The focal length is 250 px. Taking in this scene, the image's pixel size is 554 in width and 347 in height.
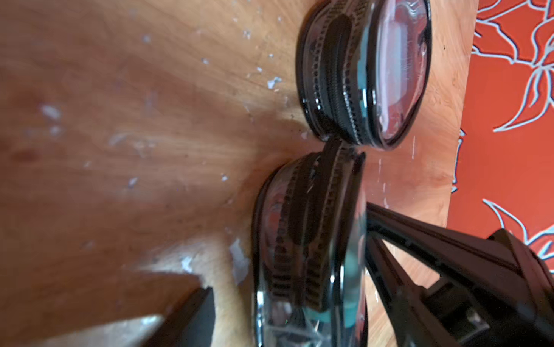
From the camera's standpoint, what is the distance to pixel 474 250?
0.121m

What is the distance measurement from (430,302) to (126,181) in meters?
0.149

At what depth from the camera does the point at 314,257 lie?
8.9 cm

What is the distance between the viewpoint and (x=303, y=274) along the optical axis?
0.300 feet

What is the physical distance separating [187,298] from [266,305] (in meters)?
0.029

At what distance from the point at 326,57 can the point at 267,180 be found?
0.189 ft

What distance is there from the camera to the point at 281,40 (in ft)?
0.361

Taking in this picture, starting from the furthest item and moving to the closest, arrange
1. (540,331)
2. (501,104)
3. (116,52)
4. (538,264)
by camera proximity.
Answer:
1. (501,104)
2. (538,264)
3. (540,331)
4. (116,52)

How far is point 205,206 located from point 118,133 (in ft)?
0.118

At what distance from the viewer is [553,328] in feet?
0.305

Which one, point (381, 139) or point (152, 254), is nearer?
point (152, 254)

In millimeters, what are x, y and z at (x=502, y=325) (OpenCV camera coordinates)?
(92, 58, 98)

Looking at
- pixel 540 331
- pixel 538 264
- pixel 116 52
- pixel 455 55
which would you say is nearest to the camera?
pixel 116 52

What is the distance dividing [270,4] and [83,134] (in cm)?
8.0

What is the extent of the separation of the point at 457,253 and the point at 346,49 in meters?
0.103

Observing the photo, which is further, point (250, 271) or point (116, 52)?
point (250, 271)

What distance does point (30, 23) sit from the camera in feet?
0.190

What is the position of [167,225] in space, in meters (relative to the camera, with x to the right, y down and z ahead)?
(-0.035, 0.015, 0.088)

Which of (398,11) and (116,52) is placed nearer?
(116,52)

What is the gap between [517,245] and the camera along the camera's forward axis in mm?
132

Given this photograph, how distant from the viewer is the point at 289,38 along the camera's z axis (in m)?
0.113

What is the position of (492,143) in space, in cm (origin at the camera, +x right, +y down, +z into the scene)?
(53.9, -7.1, 57.9)

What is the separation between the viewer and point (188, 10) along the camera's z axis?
8.0 centimetres
